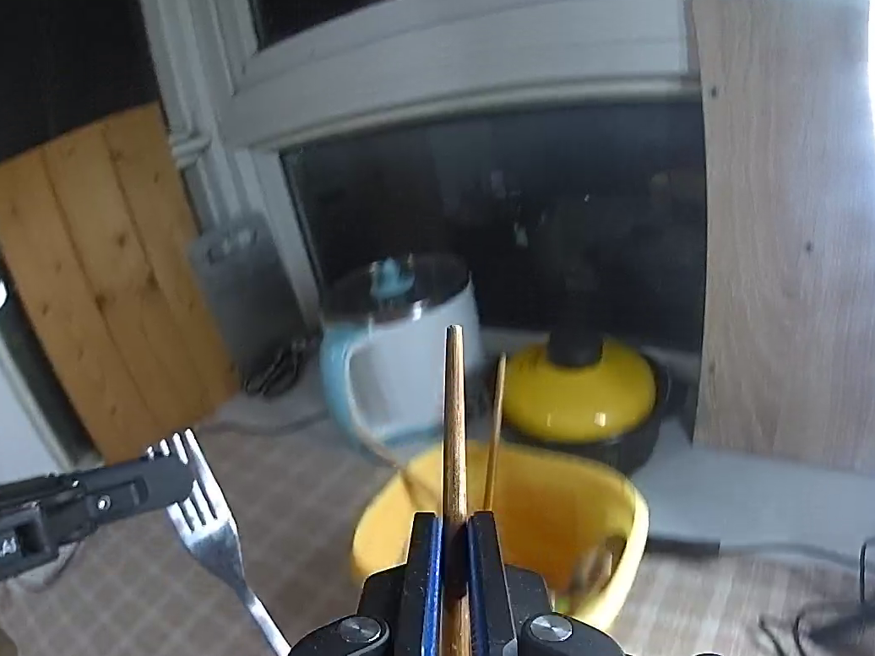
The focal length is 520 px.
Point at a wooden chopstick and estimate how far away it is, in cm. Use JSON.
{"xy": [456, 463], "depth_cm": 13.4}
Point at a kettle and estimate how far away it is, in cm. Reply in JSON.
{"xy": [386, 317], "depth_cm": 48.6}
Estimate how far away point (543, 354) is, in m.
0.460
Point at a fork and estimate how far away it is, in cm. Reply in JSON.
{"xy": [203, 519], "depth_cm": 18.5}
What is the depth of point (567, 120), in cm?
48.1
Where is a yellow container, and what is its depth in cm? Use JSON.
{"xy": [559, 508], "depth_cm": 30.1}
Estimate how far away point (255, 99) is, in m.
0.583
